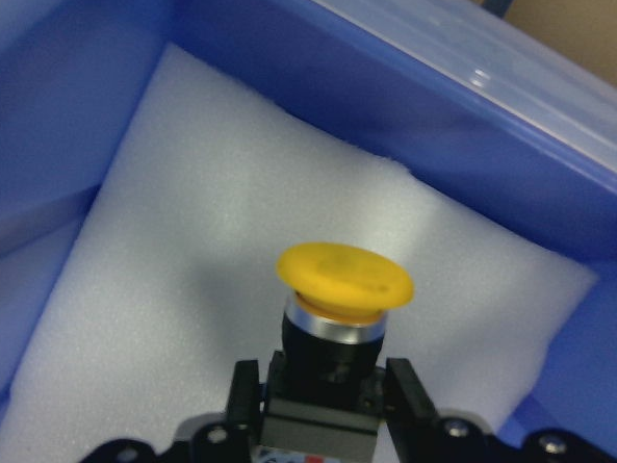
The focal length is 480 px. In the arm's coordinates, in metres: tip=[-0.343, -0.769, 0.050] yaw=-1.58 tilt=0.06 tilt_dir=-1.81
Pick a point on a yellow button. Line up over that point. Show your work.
Yellow button: pixel (350, 281)
Going straight down, the gripper lands at: (321, 387)
Error right in the image ~ 0.006 m
Error up in the image ~ 0.041 m
Image right, in the arm's axes = (cos(yaw), sin(yaw)) = (cos(-1.58), sin(-1.58)) = (-0.009, -1.000)
Image up, in the arm's axes = (-sin(yaw), cos(yaw)) = (1.000, -0.009)
Move = error right * image right + error up * image up = 0.006 * (-0.009, -1.000) + 0.041 * (1.000, -0.009) = (0.041, -0.006) m
Target = tip + move = (-0.343, -0.769) + (0.041, -0.006) = (-0.302, -0.775) m
Distance to move = sqrt(0.041**2 + (-0.006)**2) = 0.041 m
Lined up before the move (within 0.02 m)? 0.041 >= 0.02, so no
